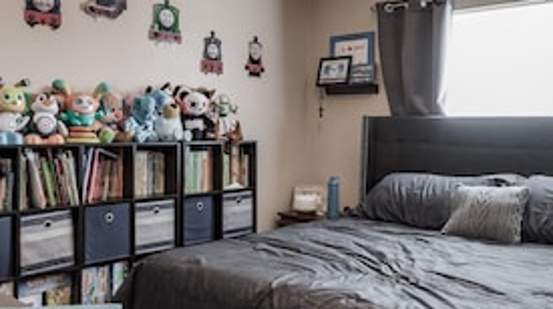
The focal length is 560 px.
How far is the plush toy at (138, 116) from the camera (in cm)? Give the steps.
Edges: (147, 89), (144, 142)
True size ≈ 29.0 cm
Size in pixels = √((147 − 144)² + (142 − 89)²) = 53 px
Distance from the camera = focal length × true size ÷ size in pixels = 560 × 29.0 ÷ 53 = 306.4 cm
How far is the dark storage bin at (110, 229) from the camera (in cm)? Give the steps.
Edges: (107, 204), (107, 261)
True size ≈ 29.0 cm
Size in pixels = 261 − 204 = 57 px
Distance from the camera = focal length × true size ÷ size in pixels = 560 × 29.0 ÷ 57 = 284.9 cm
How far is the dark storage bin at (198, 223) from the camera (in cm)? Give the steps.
Edges: (198, 195), (198, 243)
True size ≈ 28.3 cm
Size in pixels = 243 − 195 = 48 px
Distance from the camera = focal length × true size ÷ size in pixels = 560 × 28.3 ÷ 48 = 330.2 cm
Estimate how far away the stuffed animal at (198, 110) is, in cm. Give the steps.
Edges: (195, 88), (195, 140)
True size ≈ 30.8 cm
Size in pixels = 140 − 88 = 52 px
Distance from the camera = focal length × true size ÷ size in pixels = 560 × 30.8 ÷ 52 = 331.7 cm
